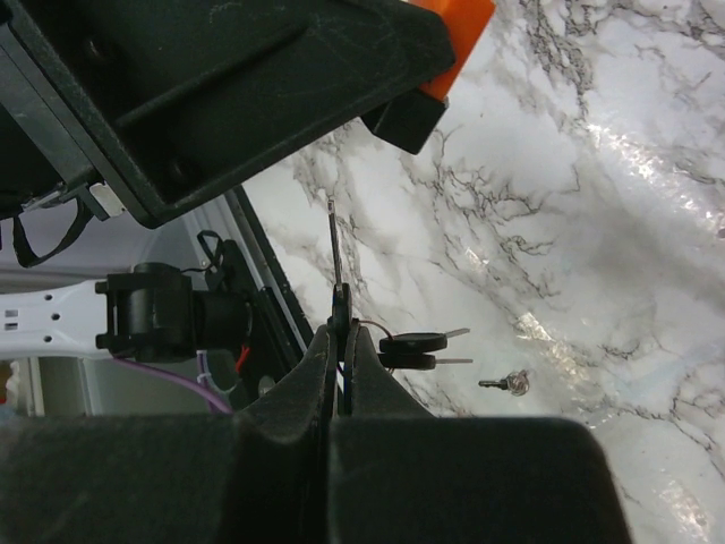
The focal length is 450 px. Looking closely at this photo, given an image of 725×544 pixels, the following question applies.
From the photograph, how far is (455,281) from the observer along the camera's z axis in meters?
0.326

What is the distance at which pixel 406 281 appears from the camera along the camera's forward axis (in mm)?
357

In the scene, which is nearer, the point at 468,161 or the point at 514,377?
the point at 514,377

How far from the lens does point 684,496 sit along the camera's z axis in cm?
22.7

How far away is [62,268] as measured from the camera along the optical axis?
2.182ft

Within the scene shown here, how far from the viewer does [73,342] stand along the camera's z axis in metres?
0.359

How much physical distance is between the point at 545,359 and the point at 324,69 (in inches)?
9.31

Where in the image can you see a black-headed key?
[337, 255]

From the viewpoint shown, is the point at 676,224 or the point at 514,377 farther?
the point at 514,377

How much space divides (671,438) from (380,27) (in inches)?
9.85

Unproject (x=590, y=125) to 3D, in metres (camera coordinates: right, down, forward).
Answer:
(0.138, -0.091, 0.270)

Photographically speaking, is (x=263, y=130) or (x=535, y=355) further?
(x=535, y=355)

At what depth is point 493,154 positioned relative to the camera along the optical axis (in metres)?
0.313

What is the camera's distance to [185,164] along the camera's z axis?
11.1cm

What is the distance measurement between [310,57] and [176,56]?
3.1 cm

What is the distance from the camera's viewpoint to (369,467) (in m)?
0.031

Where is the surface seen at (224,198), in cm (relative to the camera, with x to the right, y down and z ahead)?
(-17.6, -9.4, 55.6)
